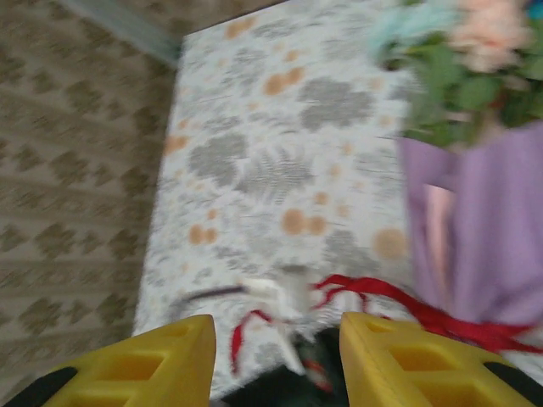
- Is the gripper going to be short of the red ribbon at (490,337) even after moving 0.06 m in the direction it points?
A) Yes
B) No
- A) Yes
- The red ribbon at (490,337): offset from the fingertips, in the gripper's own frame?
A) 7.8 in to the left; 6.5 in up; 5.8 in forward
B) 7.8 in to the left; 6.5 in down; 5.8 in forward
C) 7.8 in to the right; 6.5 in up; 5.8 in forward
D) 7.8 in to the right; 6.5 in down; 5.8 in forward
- D) 7.8 in to the right; 6.5 in down; 5.8 in forward
